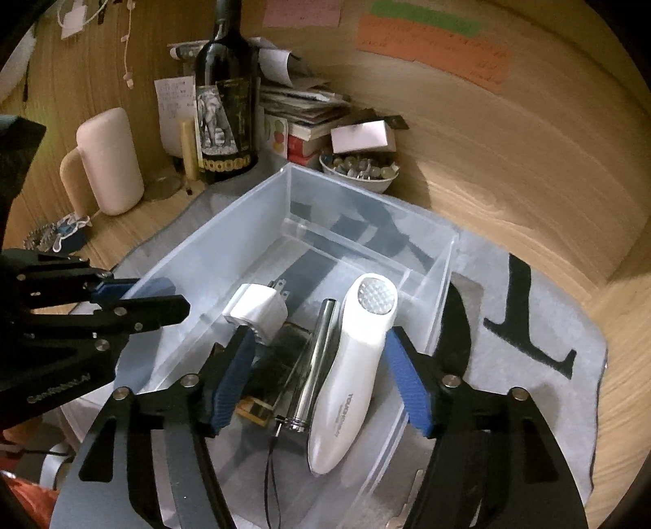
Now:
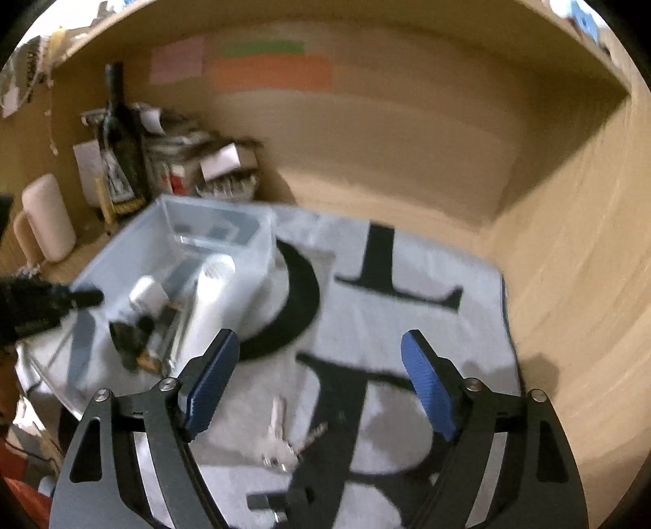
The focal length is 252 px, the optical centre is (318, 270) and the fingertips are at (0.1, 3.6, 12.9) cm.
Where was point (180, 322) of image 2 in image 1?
[310, 361]
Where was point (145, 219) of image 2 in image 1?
[262, 189]
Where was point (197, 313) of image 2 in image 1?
[343, 355]
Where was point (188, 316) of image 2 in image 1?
[330, 358]
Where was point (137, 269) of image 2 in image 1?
[236, 255]
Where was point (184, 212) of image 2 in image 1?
[315, 190]
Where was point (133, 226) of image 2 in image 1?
[247, 196]
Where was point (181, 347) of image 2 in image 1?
[317, 403]
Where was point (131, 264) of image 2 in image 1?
[230, 247]
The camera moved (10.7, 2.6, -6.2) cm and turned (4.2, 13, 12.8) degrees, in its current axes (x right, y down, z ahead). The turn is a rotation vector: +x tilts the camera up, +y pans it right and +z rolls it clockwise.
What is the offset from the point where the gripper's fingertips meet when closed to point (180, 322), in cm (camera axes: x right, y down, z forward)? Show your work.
In image 1: (310, 361)
Lens distortion: too large to triangulate
Depth by eye ≈ 21.7 cm
Right of the camera ≈ -13.6 cm
Down from the camera ≈ 5.1 cm
From the fingertips = (right, down, depth) - fingertips = (-13.6, 5.1, 21.7) - (0.1, 3.6, 12.9) = (-13.7, 1.5, 8.8) cm
Between the fingers? no
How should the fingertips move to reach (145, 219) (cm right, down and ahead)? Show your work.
In image 1: (262, 189)
Lens distortion: too large to triangulate
Depth by eye ≈ 24.7 cm
Right of the camera ≈ -21.0 cm
Down from the camera ≈ -6.2 cm
From the fingertips = (right, down, depth) - fingertips = (-21.0, -6.2, 24.7) - (0.1, 3.6, 12.9) = (-21.1, -9.8, 11.8) cm
Between the fingers? no
